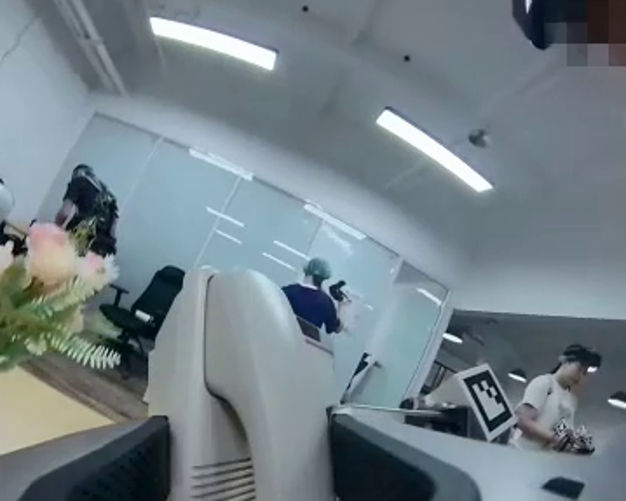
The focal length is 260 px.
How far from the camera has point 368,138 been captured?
12.415ft

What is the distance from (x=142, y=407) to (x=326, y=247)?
103.54 inches

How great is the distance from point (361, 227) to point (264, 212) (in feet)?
4.20

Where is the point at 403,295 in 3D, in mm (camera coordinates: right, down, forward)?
(1310, 622, 3762)

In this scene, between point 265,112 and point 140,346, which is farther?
point 265,112

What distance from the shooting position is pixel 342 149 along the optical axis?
3652 mm

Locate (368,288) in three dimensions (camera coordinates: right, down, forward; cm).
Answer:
(72.1, 48.0, 339.7)

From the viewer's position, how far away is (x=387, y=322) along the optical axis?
3.70 m

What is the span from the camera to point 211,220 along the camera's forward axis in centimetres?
295.6

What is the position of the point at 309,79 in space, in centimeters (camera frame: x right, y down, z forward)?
(3.0, -217.6, 317.9)

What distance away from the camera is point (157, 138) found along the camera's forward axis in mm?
2968

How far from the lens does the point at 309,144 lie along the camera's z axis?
353.4 cm

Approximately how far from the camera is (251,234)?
306.5 centimetres

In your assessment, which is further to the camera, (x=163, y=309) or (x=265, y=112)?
(x=265, y=112)

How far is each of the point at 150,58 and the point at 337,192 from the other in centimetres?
346.4

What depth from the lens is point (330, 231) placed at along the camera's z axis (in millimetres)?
3375

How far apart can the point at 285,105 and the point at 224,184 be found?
1462mm

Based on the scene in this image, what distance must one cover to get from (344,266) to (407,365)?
71.66 inches

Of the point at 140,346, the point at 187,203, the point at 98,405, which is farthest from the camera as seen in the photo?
the point at 187,203

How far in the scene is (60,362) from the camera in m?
1.34

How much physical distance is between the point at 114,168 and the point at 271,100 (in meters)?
2.29

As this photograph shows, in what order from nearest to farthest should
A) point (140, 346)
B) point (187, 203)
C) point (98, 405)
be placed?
point (98, 405) < point (140, 346) < point (187, 203)

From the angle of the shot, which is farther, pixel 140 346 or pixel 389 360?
pixel 389 360
